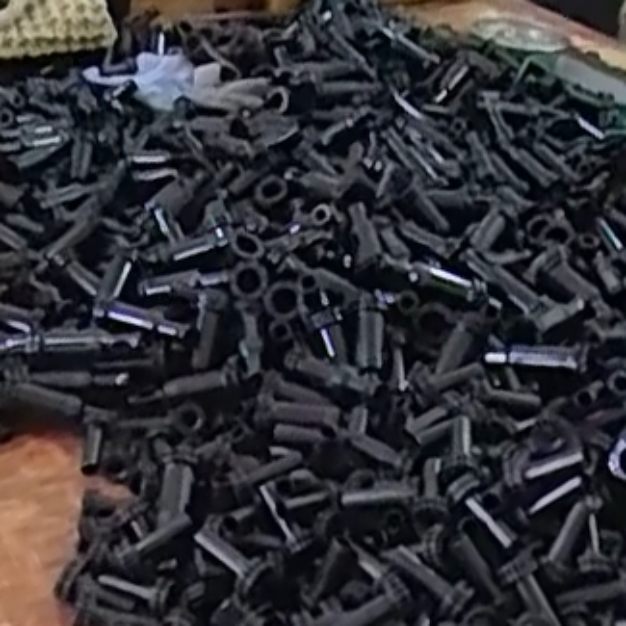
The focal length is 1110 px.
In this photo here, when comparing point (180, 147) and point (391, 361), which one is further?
point (180, 147)

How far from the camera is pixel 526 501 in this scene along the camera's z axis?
1.642 feet

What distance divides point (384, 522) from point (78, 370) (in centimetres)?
21.2

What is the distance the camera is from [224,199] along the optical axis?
0.808 meters

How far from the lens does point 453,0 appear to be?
147.4 centimetres

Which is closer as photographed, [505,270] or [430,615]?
[430,615]

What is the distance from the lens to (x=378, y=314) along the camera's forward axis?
25.02 inches

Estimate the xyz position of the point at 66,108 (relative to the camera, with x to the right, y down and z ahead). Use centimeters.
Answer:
(-20.8, -17.2, 92.7)

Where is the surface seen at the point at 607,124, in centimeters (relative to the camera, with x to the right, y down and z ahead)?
(28.2, -18.1, 106.4)

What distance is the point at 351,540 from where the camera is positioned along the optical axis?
1.710 ft

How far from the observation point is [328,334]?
627mm

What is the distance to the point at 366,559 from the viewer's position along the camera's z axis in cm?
51.0

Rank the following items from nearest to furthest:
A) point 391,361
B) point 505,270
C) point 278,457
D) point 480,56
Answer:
point 278,457 < point 391,361 < point 505,270 < point 480,56

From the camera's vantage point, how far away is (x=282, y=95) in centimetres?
92.1

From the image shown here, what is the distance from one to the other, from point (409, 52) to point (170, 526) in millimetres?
605

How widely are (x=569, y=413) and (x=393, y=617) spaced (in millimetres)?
152

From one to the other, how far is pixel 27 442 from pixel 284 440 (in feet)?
0.485

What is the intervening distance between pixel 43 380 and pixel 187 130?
335 millimetres

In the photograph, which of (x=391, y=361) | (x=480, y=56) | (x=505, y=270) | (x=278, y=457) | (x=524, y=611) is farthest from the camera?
(x=480, y=56)

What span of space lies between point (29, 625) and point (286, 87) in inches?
21.65

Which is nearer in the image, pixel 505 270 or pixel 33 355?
pixel 33 355

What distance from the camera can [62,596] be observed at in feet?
1.686

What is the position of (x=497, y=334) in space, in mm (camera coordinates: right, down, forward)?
(106, 12, 639)
